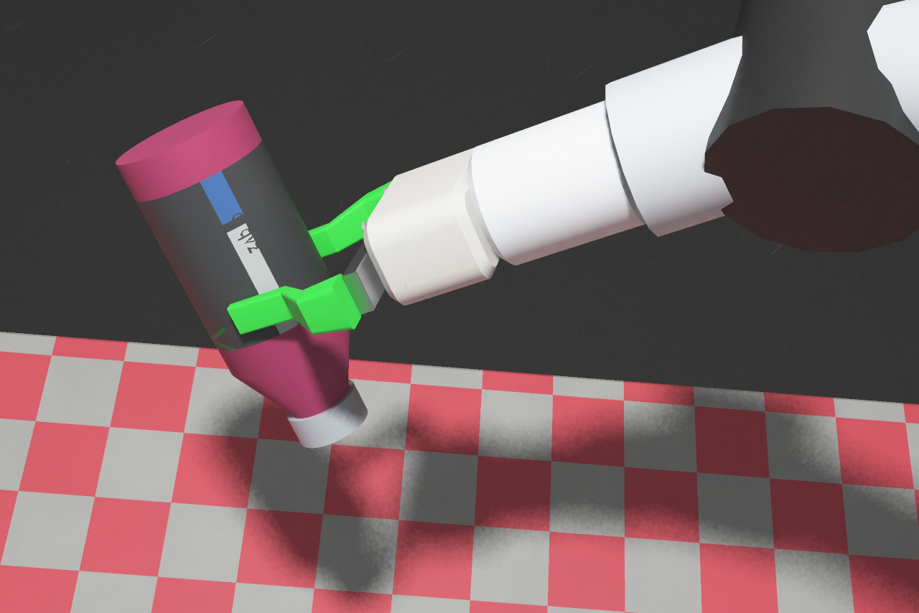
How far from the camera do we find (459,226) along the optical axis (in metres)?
0.426

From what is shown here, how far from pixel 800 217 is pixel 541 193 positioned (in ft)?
0.280

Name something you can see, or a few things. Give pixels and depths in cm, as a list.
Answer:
- bottle (243, 255): 45.5 cm

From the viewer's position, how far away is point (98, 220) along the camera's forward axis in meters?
1.845

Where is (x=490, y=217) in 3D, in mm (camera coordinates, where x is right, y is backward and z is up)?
(10, -431, 30)

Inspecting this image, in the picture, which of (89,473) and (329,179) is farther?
(329,179)

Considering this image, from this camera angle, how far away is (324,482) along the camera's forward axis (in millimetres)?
742

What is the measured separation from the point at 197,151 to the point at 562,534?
1.250 feet

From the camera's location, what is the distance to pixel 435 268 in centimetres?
43.5

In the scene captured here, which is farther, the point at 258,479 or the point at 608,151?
the point at 258,479

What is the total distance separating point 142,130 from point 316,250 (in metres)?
1.528

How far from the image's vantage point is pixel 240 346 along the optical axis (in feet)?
1.541

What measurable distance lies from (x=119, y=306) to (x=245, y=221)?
54.54 inches

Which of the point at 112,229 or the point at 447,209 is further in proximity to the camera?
the point at 112,229

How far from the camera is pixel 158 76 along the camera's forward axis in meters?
1.981

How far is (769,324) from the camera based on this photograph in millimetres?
1825

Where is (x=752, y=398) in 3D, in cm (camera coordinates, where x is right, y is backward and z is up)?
(18.3, -78.6, -5.8)

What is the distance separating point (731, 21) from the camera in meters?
2.108
